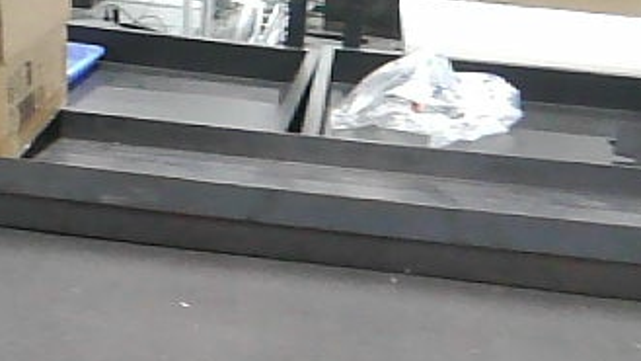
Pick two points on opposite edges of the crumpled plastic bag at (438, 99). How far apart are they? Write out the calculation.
Real size ≈ 26.5 cm
Edge pixels: (355, 86), (521, 112)
Size in the image = sqrt((521 - 355)^2 + (112 - 86)^2) = 168 px
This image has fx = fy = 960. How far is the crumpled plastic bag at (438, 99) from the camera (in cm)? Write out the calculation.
Depth = focal length * real size / size in the image = 960 * 26.5 / 168 = 151.4 cm
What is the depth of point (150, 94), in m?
1.629
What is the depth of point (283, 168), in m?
1.169
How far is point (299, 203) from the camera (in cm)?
89.6
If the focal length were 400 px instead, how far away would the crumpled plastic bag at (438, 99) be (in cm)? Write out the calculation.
Depth = focal length * real size / size in the image = 400 * 26.5 / 168 = 63.1 cm
